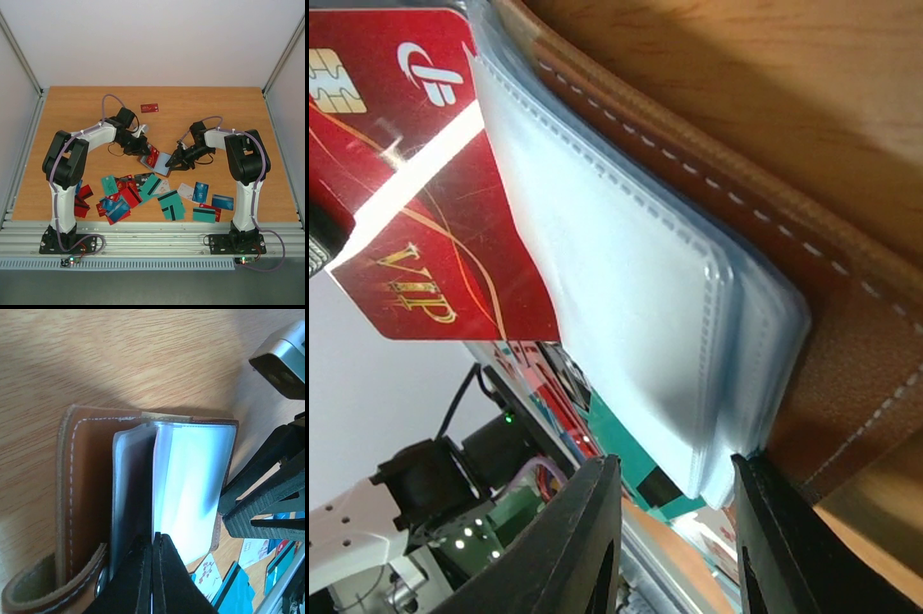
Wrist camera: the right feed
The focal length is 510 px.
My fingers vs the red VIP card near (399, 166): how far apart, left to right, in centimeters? Roughly 5.4 centimeters left.
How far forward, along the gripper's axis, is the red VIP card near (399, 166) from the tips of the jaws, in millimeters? The red VIP card near (399, 166) is 25 millimeters ahead.
